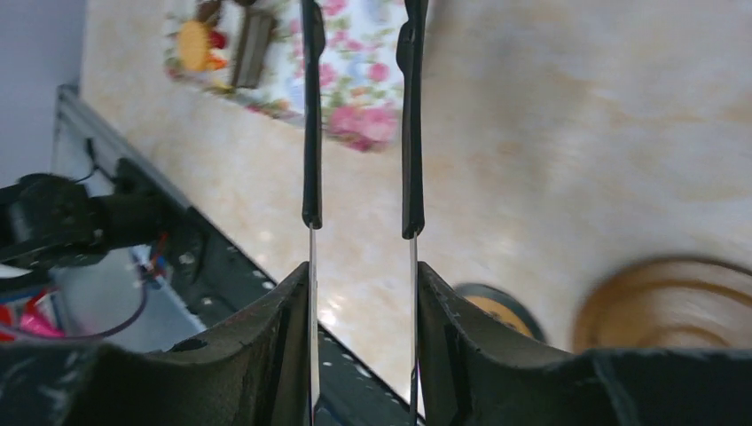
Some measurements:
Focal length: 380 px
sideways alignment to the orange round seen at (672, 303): Right by 157 mm
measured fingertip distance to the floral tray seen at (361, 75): 186 mm
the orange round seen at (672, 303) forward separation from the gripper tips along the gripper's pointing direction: 11 mm
